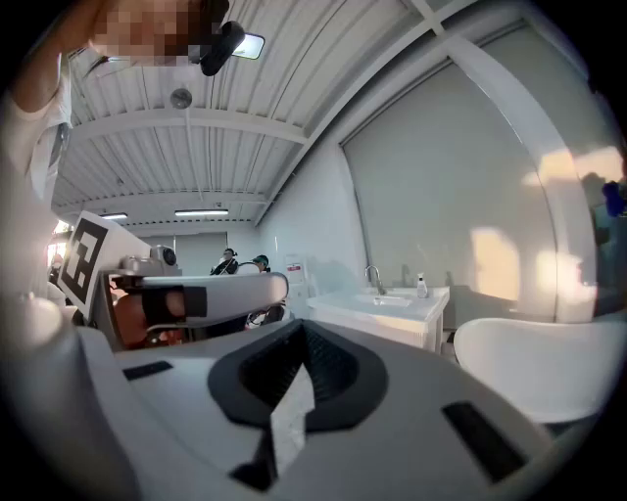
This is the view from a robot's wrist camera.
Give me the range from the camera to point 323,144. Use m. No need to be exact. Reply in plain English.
As far as I can tell, point 323,144 is 1.7 metres from the camera.
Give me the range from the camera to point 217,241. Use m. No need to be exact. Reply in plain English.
As far as I can tell, point 217,241 is 3.7 metres from the camera.
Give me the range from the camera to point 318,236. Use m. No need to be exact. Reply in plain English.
As far as I can tell, point 318,236 is 1.9 metres from the camera.
